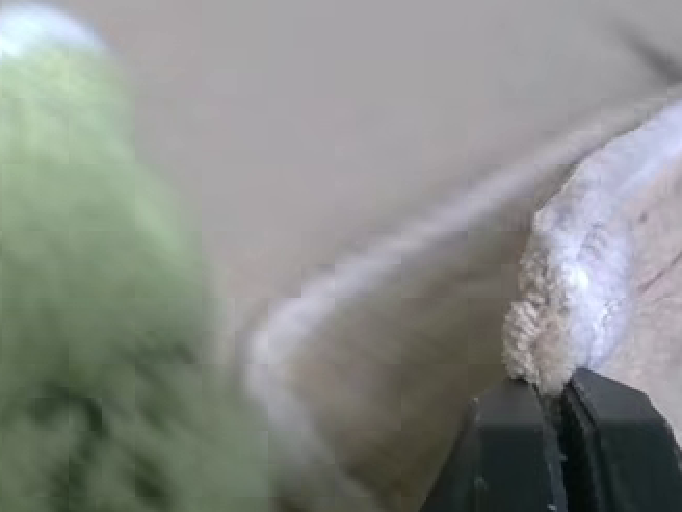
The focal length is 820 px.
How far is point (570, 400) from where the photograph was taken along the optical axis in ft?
0.264

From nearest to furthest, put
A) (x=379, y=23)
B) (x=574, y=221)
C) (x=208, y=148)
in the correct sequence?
(x=574, y=221), (x=208, y=148), (x=379, y=23)

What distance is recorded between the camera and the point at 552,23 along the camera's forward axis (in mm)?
270

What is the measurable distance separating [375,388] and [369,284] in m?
0.026

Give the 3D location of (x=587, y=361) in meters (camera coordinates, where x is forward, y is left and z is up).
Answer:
(0.091, -0.028, -0.012)

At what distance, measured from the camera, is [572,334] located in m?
0.091

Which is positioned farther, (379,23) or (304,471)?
(379,23)

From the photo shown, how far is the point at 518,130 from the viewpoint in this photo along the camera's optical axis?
22.1cm

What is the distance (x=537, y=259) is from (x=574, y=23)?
20.0cm

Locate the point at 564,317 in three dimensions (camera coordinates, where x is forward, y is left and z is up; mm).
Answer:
(92, -26, -7)

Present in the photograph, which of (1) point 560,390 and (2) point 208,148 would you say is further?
(2) point 208,148

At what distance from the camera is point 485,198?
196 millimetres

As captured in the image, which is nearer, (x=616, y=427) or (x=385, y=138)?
(x=616, y=427)

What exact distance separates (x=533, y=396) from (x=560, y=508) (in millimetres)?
19

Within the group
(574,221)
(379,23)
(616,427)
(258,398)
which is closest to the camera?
(616,427)

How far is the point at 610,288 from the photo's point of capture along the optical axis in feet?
0.327

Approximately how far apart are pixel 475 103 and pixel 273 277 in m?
0.091

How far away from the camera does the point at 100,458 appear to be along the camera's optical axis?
108mm

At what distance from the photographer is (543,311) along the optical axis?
9.3cm

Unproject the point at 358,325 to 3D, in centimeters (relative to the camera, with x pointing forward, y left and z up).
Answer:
(16.1, -0.4, -1.4)

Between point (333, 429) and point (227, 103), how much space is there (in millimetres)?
85

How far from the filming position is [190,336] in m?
0.134

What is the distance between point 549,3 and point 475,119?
0.283 ft
